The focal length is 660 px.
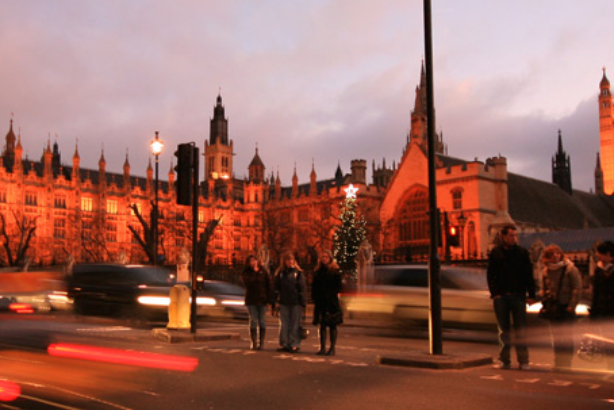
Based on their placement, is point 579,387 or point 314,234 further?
point 314,234

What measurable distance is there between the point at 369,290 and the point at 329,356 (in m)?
4.83

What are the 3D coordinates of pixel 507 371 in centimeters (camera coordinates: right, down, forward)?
(268, 226, 905)

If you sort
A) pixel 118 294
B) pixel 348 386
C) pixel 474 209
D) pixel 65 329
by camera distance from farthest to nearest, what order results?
pixel 474 209, pixel 118 294, pixel 65 329, pixel 348 386

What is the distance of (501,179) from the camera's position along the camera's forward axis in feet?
202

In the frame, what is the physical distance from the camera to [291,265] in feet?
38.5

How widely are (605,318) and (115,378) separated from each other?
638 centimetres

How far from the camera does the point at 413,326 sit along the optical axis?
14461 mm

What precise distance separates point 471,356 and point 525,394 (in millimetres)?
2744

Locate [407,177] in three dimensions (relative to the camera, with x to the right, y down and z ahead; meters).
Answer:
(9.67, -2.50, 65.48)

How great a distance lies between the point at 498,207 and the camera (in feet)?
200

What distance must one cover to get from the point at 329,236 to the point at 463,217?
1485cm

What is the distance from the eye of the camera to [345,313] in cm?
1897

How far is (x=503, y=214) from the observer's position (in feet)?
198

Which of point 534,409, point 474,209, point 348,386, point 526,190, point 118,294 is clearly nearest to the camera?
point 534,409

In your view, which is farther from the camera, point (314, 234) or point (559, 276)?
point (314, 234)

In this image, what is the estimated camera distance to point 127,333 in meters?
14.4

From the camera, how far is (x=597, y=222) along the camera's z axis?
80.2 metres

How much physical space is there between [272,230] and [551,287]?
65676 mm

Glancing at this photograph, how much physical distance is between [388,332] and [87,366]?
8.67 metres

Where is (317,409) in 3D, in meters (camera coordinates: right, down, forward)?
(0.09, 1.94, 6.22)

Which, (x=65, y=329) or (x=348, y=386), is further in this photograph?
(x=65, y=329)

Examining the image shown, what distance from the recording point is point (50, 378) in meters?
7.92
